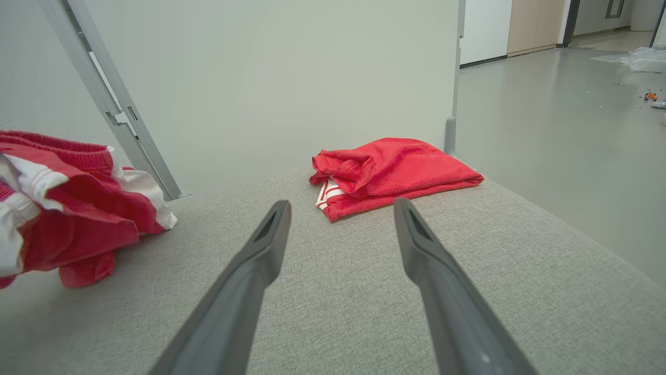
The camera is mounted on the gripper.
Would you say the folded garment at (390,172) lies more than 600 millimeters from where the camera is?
nope
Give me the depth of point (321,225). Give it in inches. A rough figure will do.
12 inches
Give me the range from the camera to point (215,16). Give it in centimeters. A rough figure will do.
59 centimeters
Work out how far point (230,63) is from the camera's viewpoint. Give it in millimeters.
647 millimeters
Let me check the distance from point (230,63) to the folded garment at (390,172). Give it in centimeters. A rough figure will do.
54 centimeters
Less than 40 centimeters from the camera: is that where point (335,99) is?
nope
